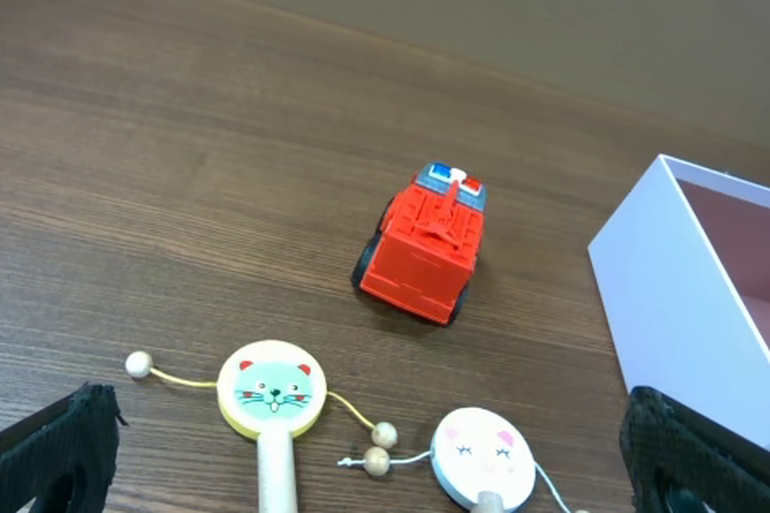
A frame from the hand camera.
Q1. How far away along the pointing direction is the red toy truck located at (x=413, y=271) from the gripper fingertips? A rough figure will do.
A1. ~0.16 meters

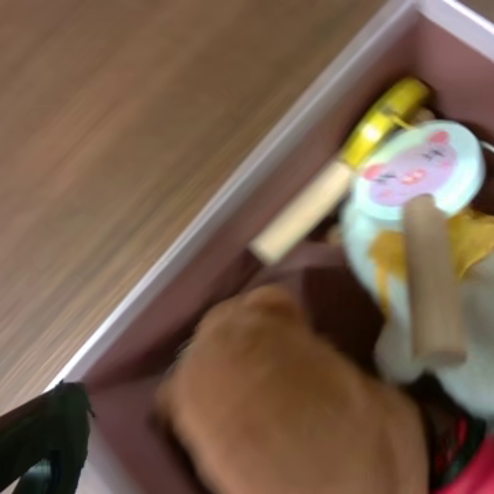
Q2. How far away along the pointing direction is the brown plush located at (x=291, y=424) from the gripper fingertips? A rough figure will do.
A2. ~0.03 meters

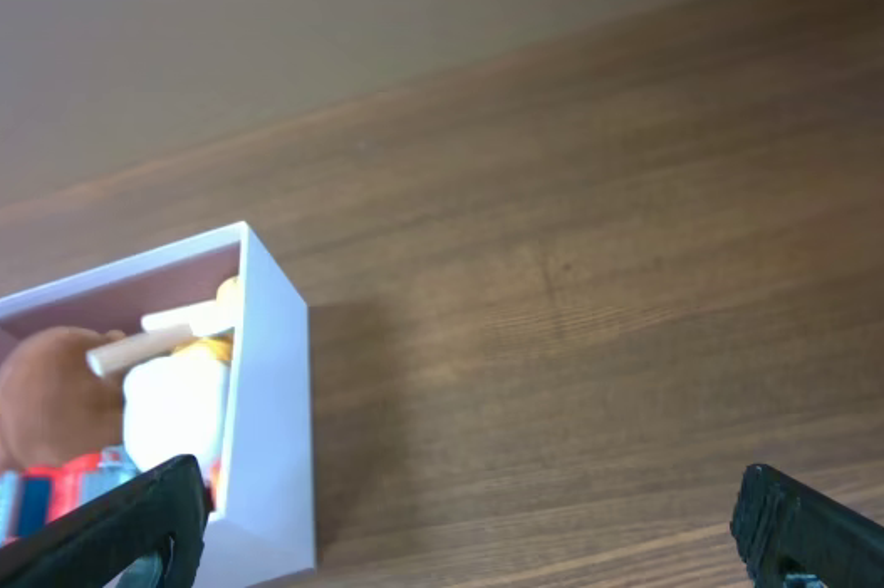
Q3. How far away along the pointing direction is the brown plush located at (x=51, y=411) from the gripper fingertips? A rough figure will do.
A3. ~0.17 meters

